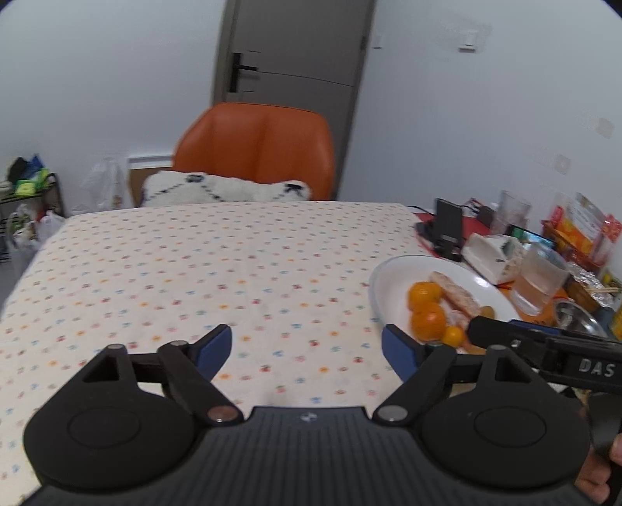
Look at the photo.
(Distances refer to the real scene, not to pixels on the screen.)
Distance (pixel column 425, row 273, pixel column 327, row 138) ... 20.4 inches
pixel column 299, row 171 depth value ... 30.1 inches
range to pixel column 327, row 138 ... 28.9 inches
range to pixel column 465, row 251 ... 17.7 inches
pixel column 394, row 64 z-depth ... 48.6 inches
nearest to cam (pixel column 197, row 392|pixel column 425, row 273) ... pixel column 197, row 392
